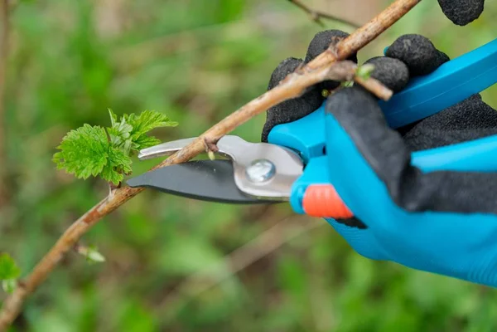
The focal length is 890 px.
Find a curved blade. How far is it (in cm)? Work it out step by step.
Location: (198, 182)
Edges: (128, 180), (277, 202)
Span in pixels = √((277 - 128)² + (202 - 180)²) = 151 px
Physical span ≈ 6.7 cm
Depth = focal length · physical span / span in pixels = 890 · 6.7 / 151 = 39.5 cm
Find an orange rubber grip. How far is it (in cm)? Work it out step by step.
Location: (325, 202)
Edges: (305, 193), (353, 216)
Span in pixels = √((353 - 305)² + (216 - 193)²) = 53 px
Physical span ≈ 2.2 cm
Depth = focal length · physical span / span in pixels = 890 · 2.2 / 53 = 36.9 cm
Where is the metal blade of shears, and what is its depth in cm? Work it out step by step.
Location: (227, 175)
Edges: (127, 182), (301, 172)
Span in pixels = √((301 - 127)² + (182 - 172)²) = 174 px
Physical span ≈ 7.8 cm
Depth = focal length · physical span / span in pixels = 890 · 7.8 / 174 = 39.9 cm
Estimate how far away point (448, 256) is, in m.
0.362
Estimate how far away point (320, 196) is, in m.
0.365
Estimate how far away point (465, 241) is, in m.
0.357
